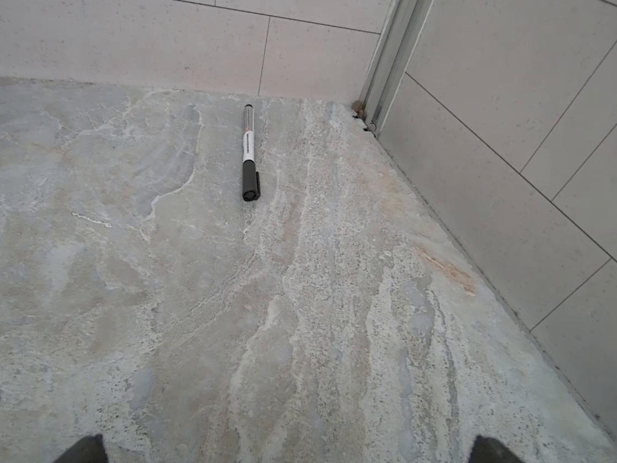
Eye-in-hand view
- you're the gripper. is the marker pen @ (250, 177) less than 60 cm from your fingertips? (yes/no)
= Yes.
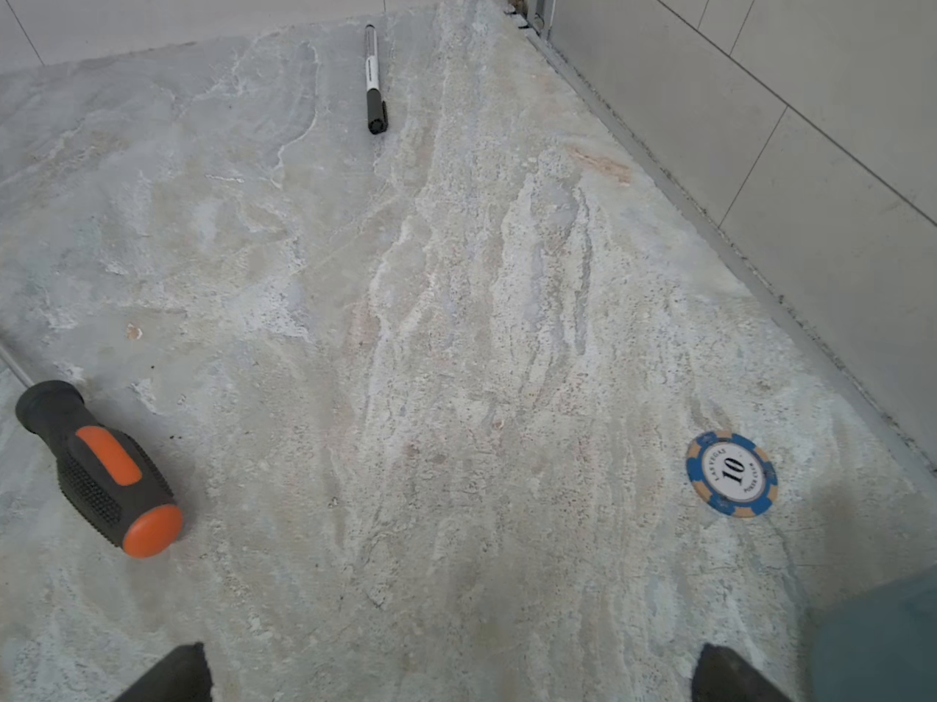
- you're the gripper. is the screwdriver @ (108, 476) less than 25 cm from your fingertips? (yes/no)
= Yes.
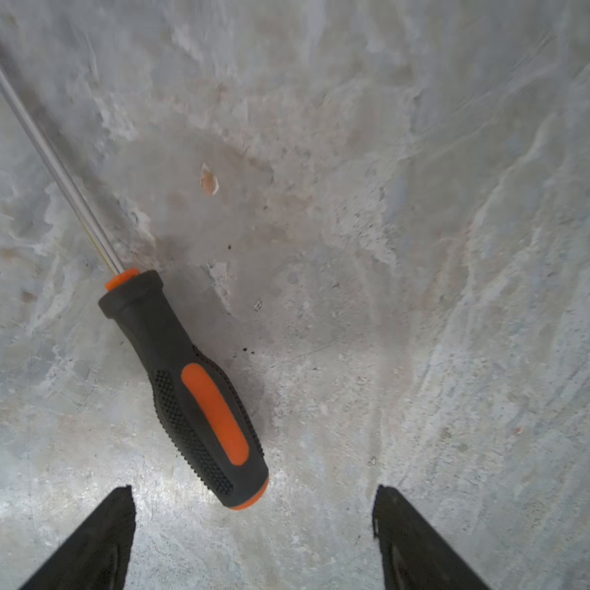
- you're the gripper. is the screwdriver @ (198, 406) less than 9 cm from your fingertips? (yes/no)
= Yes.
